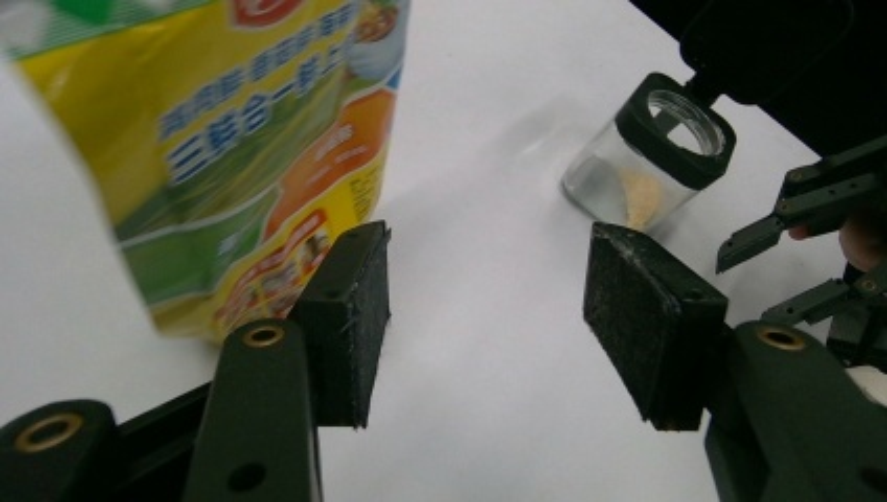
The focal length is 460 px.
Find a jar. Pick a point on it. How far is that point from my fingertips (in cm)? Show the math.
Where the fingertips would meet: pixel (484, 259), depth ≈ 11.2 cm
Jar: pixel (649, 157), depth ≈ 27.8 cm
Forward = object depth - fingertip depth = 27.8 - 11.2 = 16.6 cm
Right of the fingertips ≈ 11.7 cm
Down from the fingertips ≈ -5.9 cm
Straight-line distance = sqrt(forward^2 + right^2 + down^2) = sqrt(16.6^2 + 11.7^2 + (-5.9)^2) = 21.1 cm
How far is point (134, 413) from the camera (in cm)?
18.4
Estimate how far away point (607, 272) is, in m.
0.10
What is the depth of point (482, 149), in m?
0.33
